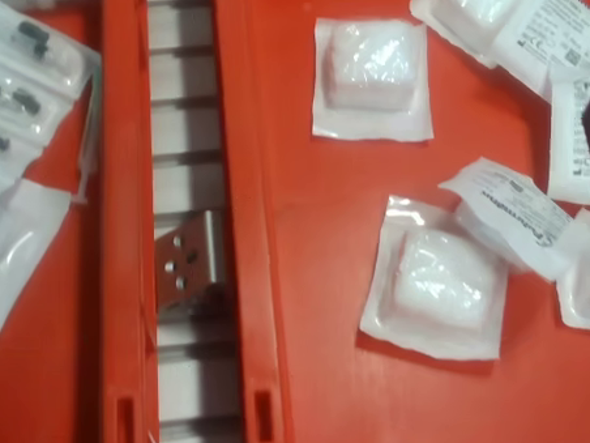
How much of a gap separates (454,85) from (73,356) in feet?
0.91

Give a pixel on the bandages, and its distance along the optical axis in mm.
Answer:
(371, 65), 467 mm

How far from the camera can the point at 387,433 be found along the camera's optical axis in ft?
1.30

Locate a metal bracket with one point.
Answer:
(191, 263)

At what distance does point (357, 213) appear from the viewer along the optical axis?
1.484 feet

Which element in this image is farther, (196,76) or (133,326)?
(196,76)

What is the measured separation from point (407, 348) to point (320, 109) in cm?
15.6

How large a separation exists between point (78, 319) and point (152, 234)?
5.8 centimetres

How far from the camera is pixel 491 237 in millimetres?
395

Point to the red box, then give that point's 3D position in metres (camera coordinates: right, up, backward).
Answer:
[363,427], at (0.034, -0.103, -0.397)

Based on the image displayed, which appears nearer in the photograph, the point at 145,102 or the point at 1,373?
the point at 1,373

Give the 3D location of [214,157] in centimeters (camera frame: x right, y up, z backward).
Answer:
(-4.7, 3.8, -46.6)

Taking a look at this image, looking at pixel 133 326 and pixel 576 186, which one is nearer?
pixel 133 326

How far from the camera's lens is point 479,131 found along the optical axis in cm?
48.2

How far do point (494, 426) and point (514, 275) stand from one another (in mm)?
85

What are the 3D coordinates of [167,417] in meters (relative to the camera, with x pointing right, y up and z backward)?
(-0.064, -0.098, -0.396)

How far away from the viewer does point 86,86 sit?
0.48 metres

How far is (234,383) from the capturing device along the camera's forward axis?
1.332 feet

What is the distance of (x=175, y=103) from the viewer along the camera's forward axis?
0.48 m

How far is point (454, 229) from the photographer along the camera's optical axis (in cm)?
43.0
